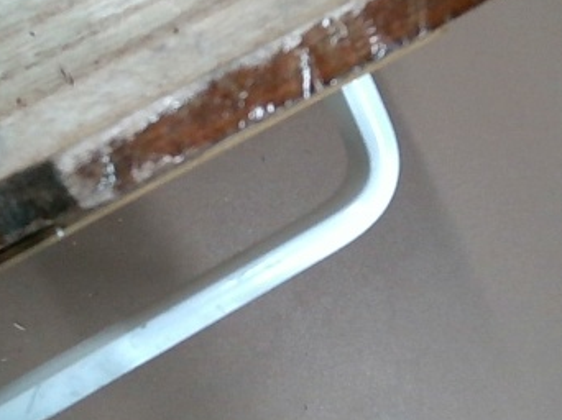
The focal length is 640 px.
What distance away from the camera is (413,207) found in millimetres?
296

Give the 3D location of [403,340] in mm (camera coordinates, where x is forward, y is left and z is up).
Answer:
(297, -56, -61)

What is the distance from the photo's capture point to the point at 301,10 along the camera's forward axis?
11.1 cm

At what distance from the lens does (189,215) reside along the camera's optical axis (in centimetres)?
27.1

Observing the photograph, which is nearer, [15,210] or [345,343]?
[15,210]

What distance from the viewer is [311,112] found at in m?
0.282

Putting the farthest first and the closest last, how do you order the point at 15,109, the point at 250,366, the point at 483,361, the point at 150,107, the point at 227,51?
the point at 483,361 → the point at 250,366 → the point at 15,109 → the point at 227,51 → the point at 150,107

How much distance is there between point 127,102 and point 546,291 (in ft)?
0.867

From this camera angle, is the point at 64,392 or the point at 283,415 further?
the point at 283,415

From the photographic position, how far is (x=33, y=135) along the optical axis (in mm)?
106

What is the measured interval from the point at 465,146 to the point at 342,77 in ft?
0.731

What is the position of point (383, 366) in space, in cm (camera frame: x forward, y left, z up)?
(29.5, -4.7, -7.2)

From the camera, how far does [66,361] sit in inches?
4.88

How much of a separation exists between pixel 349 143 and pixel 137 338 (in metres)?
0.060

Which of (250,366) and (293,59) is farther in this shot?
(250,366)

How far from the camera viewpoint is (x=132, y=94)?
0.109 meters

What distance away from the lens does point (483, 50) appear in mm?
302

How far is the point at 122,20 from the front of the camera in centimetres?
14.7

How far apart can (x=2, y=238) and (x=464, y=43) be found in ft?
0.829

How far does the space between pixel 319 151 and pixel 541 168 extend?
111 millimetres

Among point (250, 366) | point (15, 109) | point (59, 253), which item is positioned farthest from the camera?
point (250, 366)

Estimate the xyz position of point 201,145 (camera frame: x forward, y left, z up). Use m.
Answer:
(0.088, 0.011, 0.009)

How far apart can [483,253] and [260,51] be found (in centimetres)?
24.1
